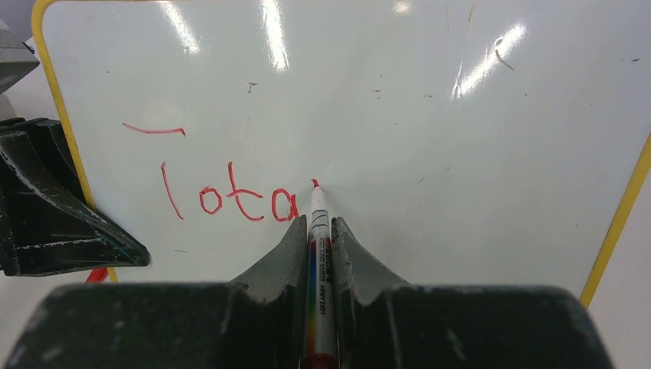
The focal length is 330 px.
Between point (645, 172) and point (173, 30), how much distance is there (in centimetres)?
27.7

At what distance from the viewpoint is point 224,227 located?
0.247m

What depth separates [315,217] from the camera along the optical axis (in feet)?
0.514

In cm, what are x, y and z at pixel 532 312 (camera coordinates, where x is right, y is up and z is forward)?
(2.0, -1.2, 3.2)

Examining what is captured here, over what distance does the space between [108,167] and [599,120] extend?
0.309 metres

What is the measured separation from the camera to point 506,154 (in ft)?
0.631

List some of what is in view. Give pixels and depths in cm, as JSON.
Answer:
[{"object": "board", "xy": [430, 131], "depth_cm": 19.4}, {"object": "marker", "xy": [316, 262], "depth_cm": 11.5}]

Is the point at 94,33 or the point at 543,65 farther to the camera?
the point at 94,33

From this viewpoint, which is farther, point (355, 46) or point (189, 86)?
point (189, 86)

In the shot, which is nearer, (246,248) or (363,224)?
(363,224)

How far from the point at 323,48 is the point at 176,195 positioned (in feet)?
0.489

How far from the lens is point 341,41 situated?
17.6 centimetres

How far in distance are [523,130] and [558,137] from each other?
1.9 centimetres

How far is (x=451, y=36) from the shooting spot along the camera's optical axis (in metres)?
0.167

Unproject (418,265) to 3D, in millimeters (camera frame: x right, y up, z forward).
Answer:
(68, -57, 235)

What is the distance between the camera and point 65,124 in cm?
22.6

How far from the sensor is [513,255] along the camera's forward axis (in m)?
0.221

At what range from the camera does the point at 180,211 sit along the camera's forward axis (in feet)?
0.811
